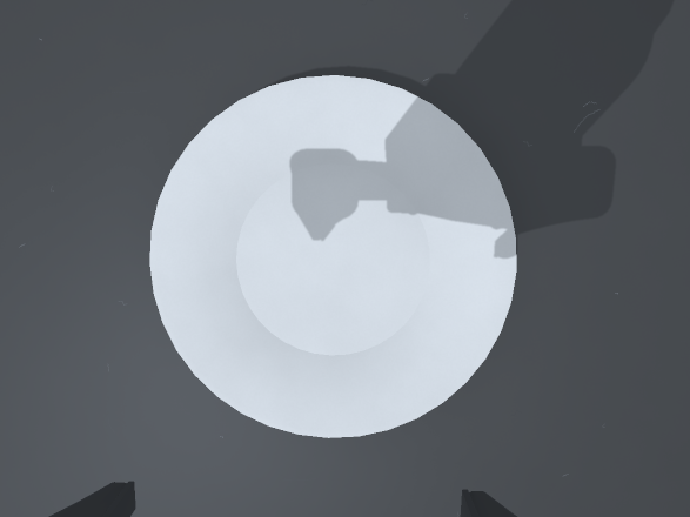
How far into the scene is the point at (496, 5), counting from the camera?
The depth at the point at (496, 5) is 18.3 centimeters.
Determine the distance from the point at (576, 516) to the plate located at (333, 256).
Straight-line distance, the point at (576, 516) to the plate located at (333, 256): 17.8 centimeters.
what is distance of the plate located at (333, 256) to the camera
The distance from the camera to the plate located at (333, 256) is 19.6 centimeters.
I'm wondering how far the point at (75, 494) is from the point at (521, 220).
Measured point to point, the point at (521, 220) and the point at (75, 494) are 25.6 centimeters apart.
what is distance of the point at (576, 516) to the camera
The distance between the lens and the point at (576, 516) is 21.9 centimeters.
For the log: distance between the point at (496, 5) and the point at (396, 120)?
The point at (496, 5) and the point at (396, 120) sit about 6.7 centimeters from each other.
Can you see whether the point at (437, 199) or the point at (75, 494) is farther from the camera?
From the camera's viewpoint, the farther of the point at (437, 199) and the point at (75, 494) is the point at (75, 494).
